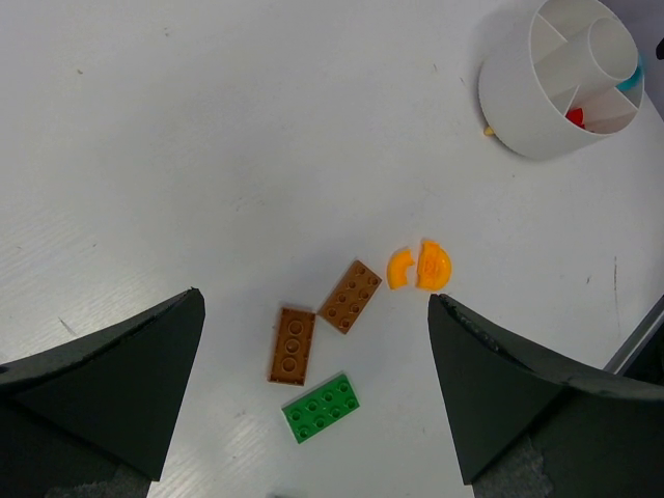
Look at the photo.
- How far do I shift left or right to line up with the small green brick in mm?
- Right by 3 millimetres.
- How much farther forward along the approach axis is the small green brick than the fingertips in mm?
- 43 millimetres.
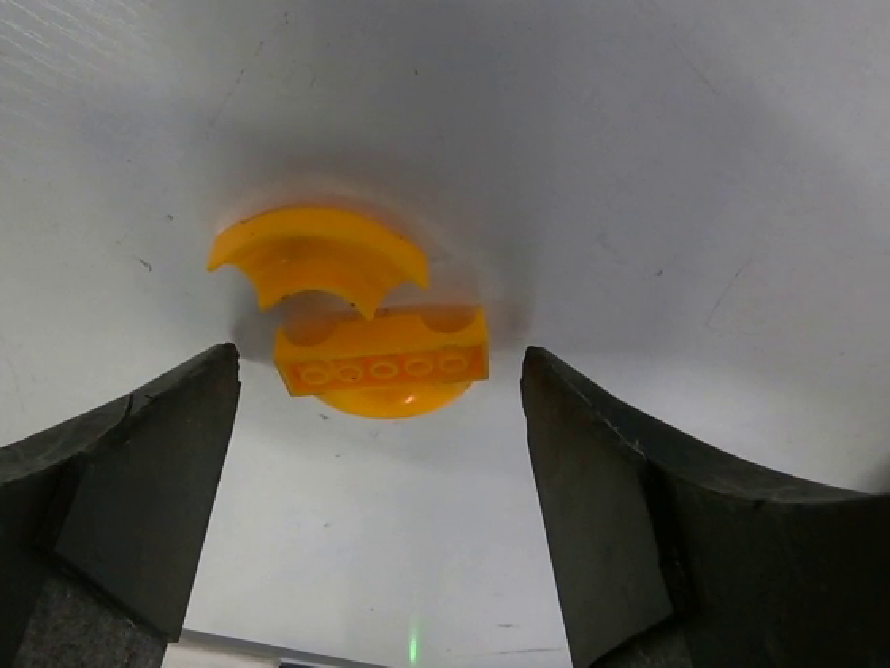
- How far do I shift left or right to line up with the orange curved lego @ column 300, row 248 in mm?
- Left by 15 millimetres.
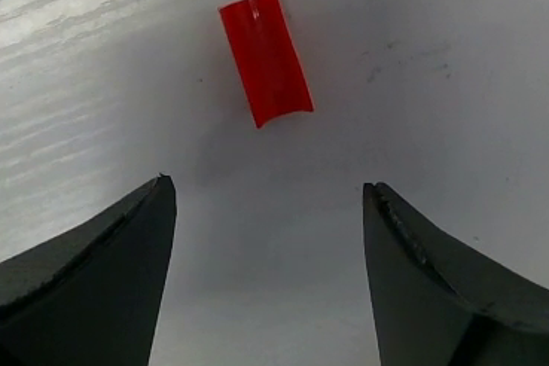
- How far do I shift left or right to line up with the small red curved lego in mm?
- Left by 3 millimetres.
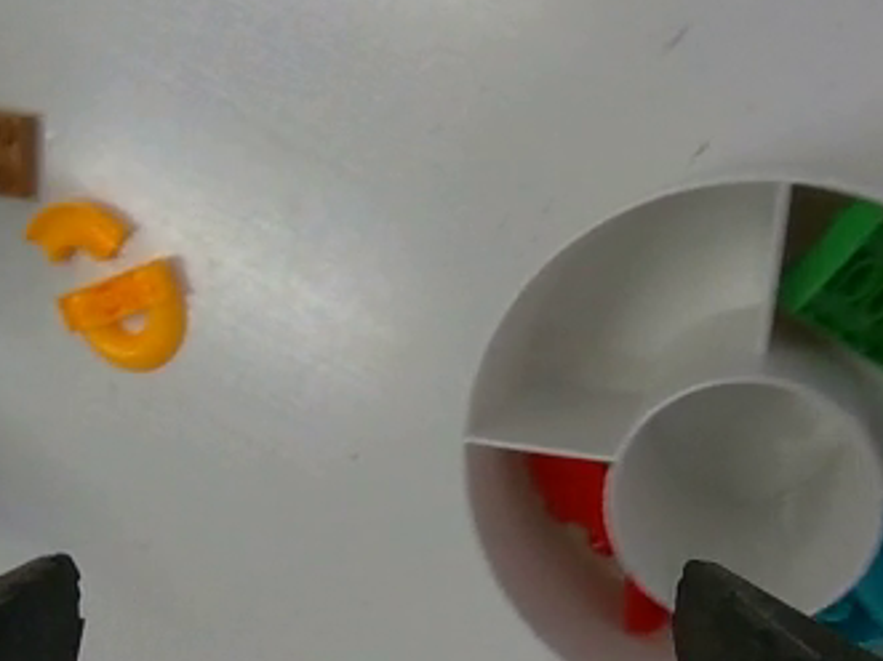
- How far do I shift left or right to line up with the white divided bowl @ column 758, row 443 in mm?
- Right by 114 millimetres.
